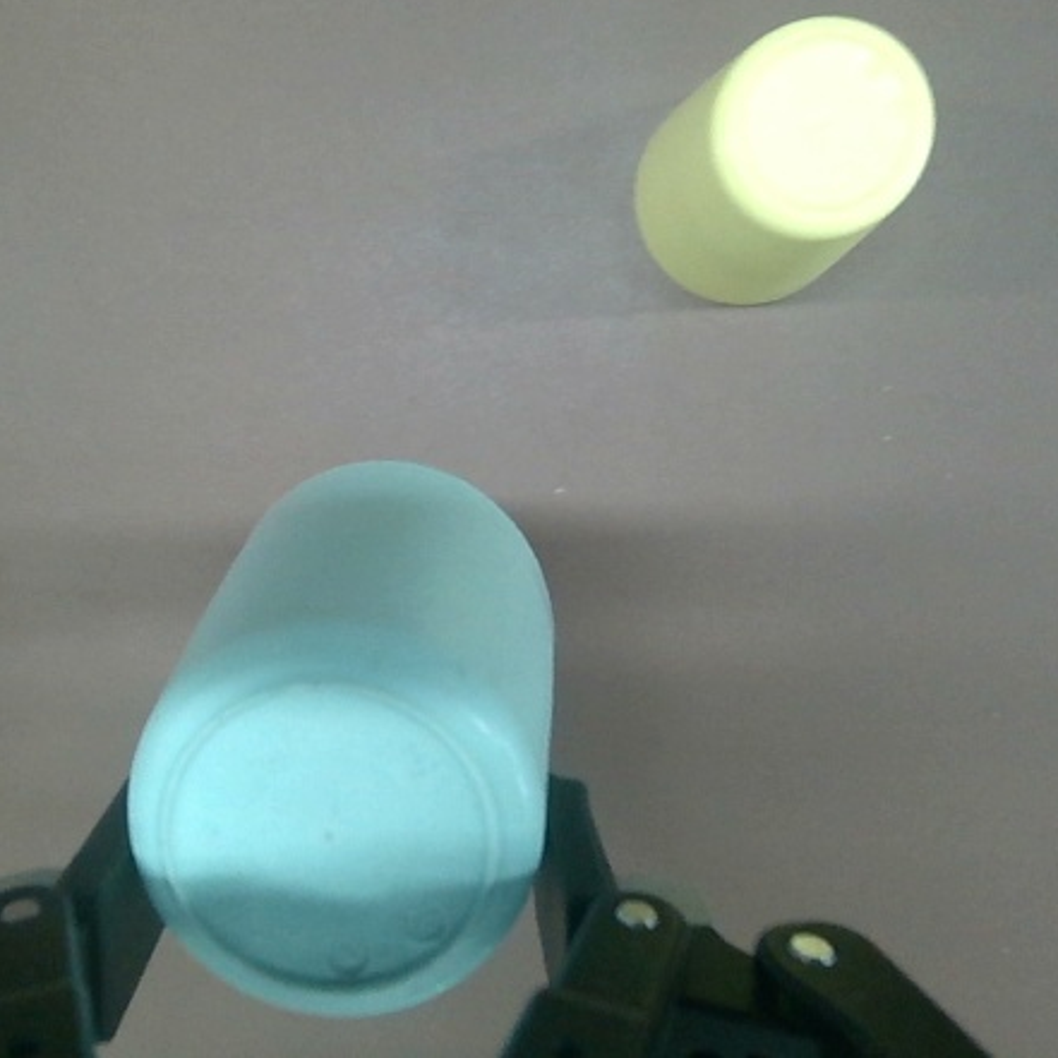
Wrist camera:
The light blue cup at (339,771) is at a depth of 0.118 m.
Edge to edge, the yellow cup at (804,145) spans 0.058 m.
The picture puts the yellow cup at (804,145) at a depth of 0.238 m.
The longest measurement of the yellow cup at (804,145) is around 0.098 m.
A straight line from the yellow cup at (804,145) to the light blue cup at (339,771) would be 0.205 m long.
